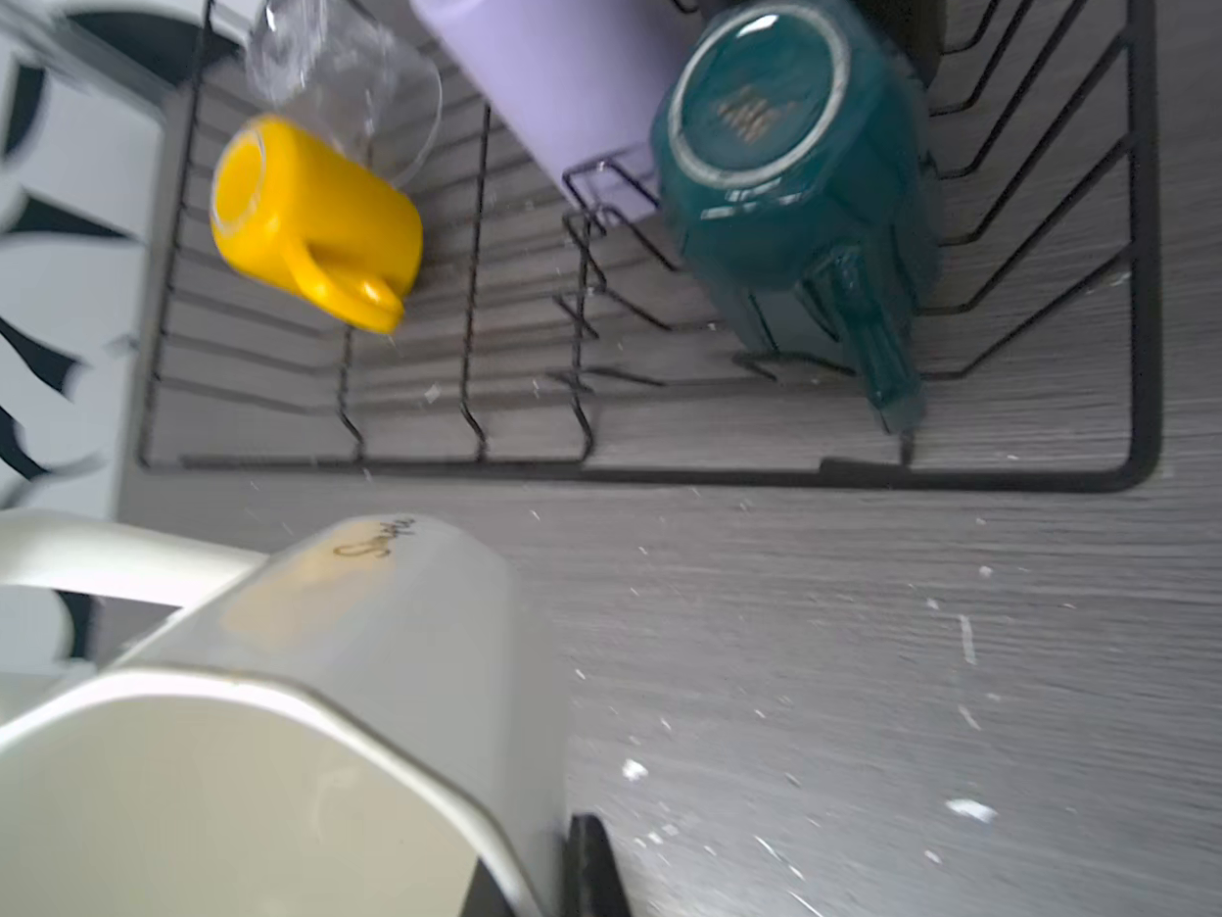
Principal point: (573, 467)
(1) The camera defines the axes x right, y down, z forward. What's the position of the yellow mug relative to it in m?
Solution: (-0.124, -0.121, 0.347)
